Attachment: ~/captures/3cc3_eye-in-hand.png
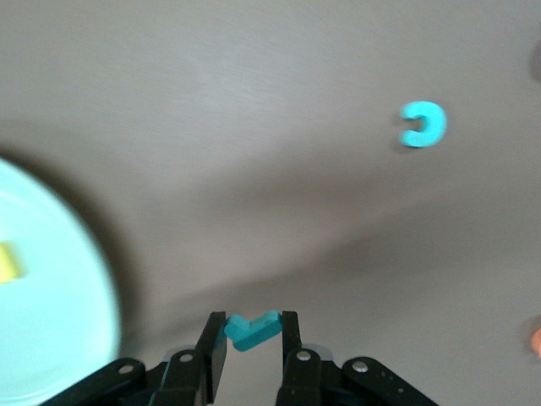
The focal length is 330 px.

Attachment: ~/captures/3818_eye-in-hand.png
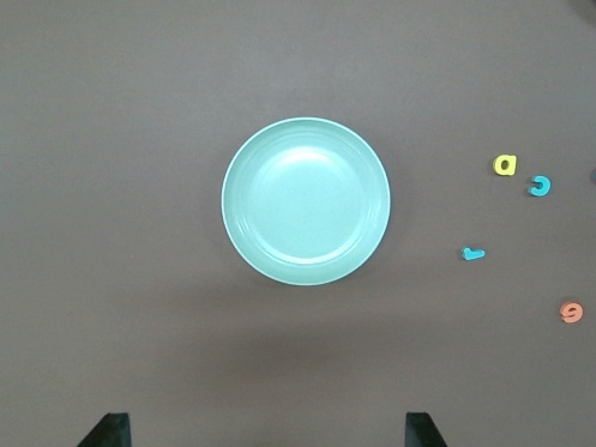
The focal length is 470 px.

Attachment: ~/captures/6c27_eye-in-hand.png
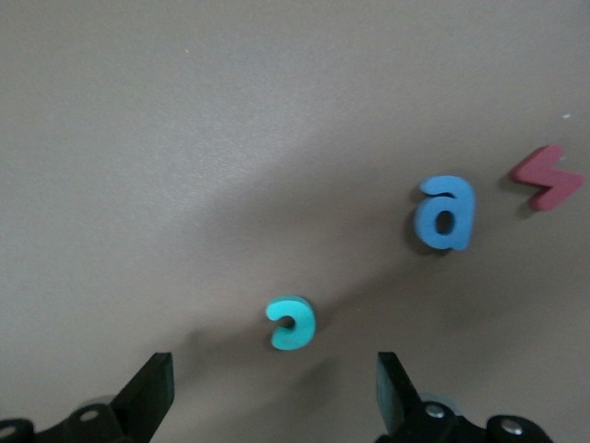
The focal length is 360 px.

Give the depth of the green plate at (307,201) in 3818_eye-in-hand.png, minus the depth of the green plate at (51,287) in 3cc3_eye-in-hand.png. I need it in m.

0.37

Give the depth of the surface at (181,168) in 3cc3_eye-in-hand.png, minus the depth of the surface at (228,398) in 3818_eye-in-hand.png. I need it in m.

-0.41

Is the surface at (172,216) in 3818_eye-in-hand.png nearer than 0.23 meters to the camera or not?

no

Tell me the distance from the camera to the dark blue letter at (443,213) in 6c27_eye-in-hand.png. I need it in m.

0.17

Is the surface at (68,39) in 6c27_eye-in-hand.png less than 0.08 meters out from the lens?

no

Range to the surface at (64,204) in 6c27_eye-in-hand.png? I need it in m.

0.17

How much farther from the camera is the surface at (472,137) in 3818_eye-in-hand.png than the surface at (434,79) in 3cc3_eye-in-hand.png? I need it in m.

0.38

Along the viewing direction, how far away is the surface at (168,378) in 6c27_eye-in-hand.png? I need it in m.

0.15

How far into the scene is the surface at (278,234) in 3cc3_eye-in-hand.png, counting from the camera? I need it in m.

0.20

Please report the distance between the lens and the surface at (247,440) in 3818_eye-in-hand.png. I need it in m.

0.61

